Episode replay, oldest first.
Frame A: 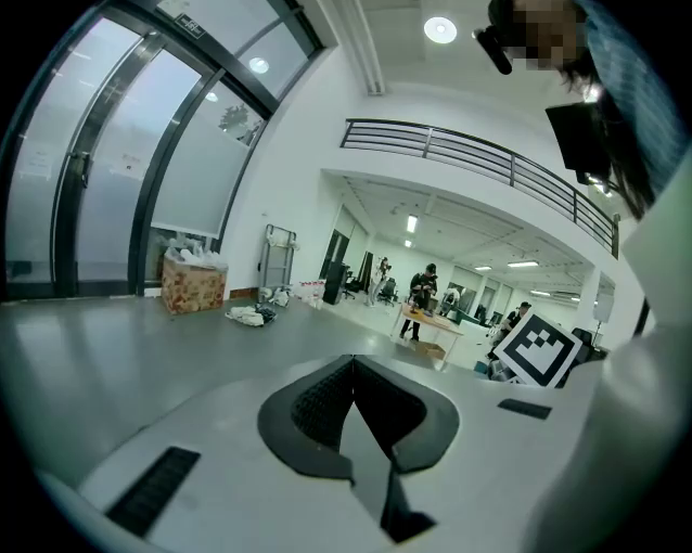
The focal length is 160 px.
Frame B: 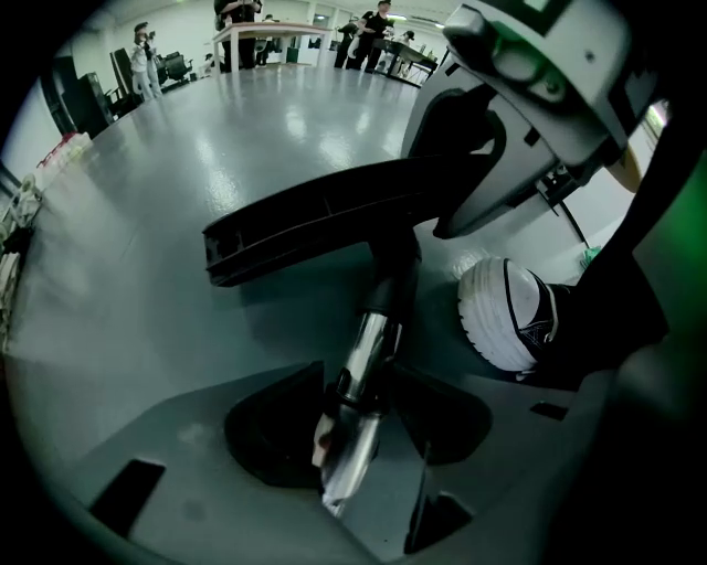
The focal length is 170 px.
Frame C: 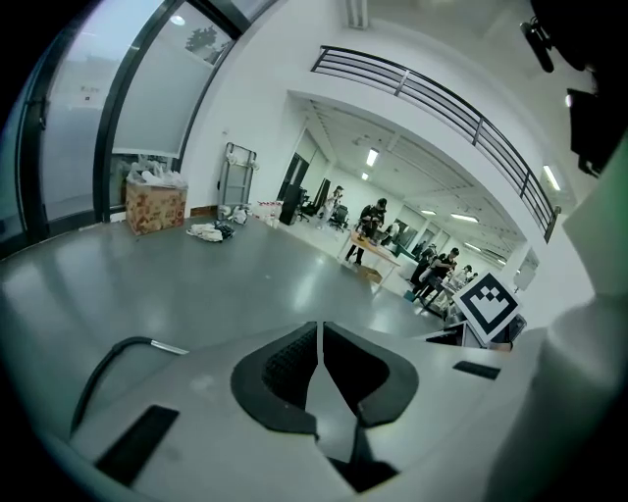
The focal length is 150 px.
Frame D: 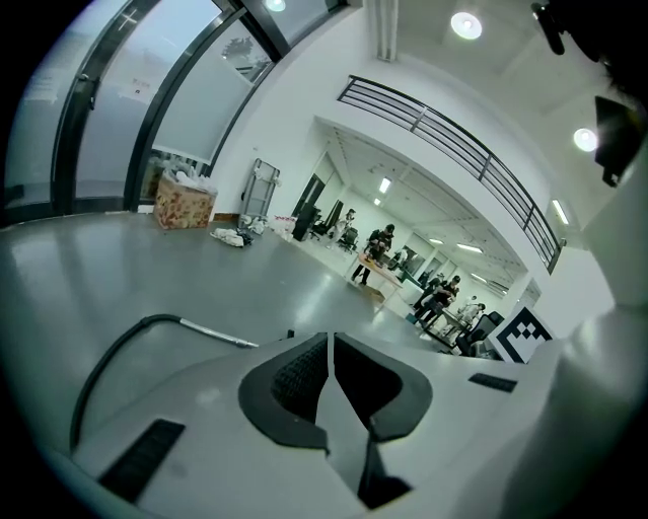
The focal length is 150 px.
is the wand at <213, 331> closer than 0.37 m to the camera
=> No.
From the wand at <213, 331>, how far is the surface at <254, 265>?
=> 0.98 m.
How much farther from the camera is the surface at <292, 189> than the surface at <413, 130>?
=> 1.33 m.
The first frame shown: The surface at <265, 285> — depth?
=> 2.21 m.
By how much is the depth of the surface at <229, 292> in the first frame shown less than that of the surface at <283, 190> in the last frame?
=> 1.14 m.
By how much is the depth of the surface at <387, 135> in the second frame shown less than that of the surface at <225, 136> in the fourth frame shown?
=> 1.20 m.
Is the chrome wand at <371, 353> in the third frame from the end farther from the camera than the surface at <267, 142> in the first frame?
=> No.
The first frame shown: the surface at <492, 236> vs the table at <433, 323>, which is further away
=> The surface at <492, 236>.
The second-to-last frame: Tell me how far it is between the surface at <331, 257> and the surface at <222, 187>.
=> 2.05 m.
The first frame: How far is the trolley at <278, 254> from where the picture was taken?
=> 2.36 m.
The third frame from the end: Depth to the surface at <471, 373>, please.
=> 0.15 m.
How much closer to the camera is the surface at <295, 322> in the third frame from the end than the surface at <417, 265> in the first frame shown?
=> 5.65 m.
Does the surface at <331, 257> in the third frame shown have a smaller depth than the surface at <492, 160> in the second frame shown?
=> No.
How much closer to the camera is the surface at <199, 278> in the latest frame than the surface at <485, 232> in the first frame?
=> 1.89 m.
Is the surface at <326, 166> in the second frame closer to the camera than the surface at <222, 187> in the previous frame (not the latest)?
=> Yes.
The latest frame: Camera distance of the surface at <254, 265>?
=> 1.66 m.
